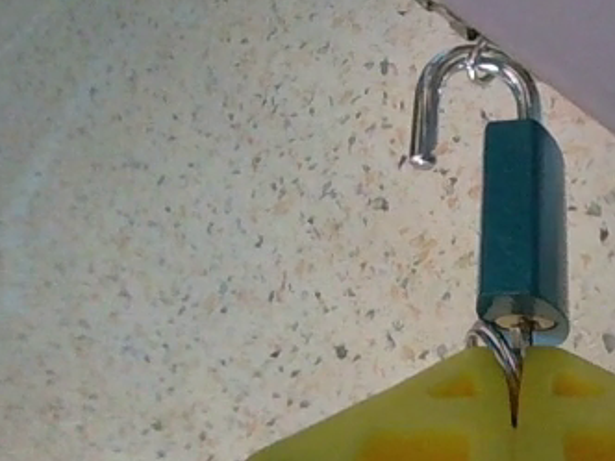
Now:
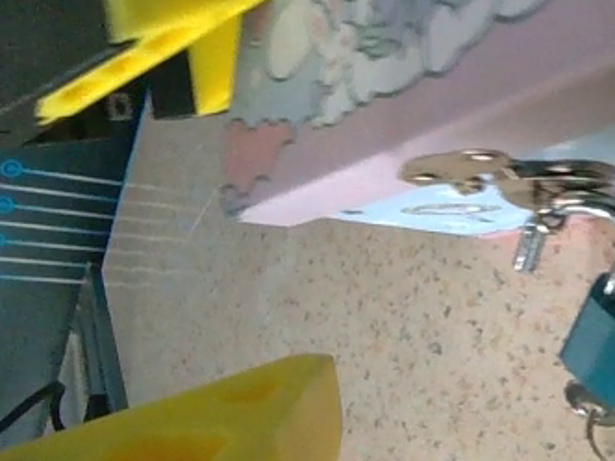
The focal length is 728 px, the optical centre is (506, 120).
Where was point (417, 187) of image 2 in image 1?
moved
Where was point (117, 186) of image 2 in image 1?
out of view
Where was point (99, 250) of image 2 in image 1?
out of view
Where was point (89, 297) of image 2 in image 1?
out of view
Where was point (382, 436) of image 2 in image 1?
[279, 311]
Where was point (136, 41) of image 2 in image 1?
out of view
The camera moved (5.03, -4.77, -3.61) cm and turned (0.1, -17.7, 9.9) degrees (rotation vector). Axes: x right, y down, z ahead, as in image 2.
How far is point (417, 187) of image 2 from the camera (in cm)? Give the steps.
In image 1: it moved, so can't triangulate
Depth ≈ 12.5 cm
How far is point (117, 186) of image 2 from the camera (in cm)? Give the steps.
In image 1: out of view, so can't triangulate
Depth ≈ 74.3 cm
